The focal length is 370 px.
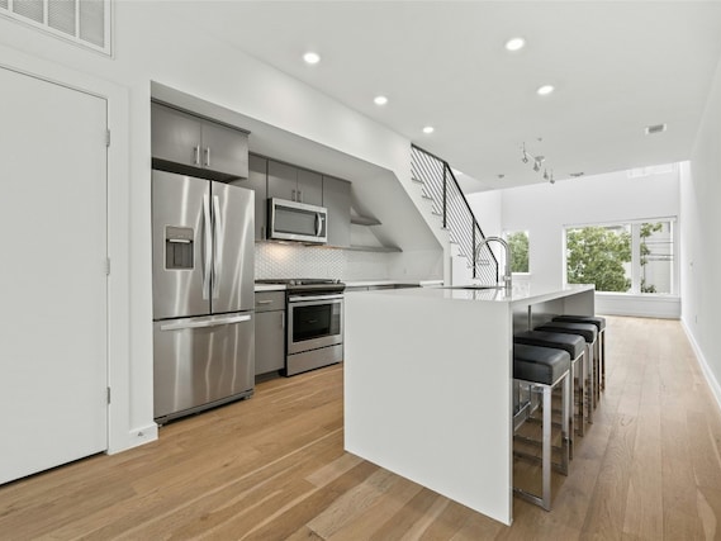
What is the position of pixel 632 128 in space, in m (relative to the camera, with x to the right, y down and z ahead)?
(3.17, -1.65, 4.19)

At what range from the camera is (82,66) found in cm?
211

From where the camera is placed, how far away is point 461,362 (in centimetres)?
165

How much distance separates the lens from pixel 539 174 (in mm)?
6183

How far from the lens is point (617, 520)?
153 cm

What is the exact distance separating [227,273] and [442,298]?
1.86 metres

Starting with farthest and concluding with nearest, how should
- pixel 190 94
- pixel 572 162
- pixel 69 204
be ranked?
pixel 572 162 > pixel 190 94 > pixel 69 204

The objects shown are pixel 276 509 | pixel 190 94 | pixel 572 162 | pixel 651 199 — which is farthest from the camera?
pixel 651 199

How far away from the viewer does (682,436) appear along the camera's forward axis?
2.27 meters

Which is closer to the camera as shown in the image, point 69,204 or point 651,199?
point 69,204

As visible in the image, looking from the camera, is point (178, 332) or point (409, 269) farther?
point (409, 269)

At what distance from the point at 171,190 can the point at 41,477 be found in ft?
5.81

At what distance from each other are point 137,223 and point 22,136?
650 millimetres

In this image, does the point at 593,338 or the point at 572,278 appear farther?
the point at 572,278

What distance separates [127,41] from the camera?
227cm

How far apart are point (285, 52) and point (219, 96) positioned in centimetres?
62

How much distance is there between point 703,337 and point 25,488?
18.9 feet

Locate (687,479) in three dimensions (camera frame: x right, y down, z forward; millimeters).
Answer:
(1652, 1054, 1807)

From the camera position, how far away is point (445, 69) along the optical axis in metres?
3.01

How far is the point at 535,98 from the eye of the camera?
348cm

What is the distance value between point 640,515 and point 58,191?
3.22 meters

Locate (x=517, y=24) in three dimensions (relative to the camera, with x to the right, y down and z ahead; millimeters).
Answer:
(1060, -1651, 2445)

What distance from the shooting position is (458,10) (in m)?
2.33
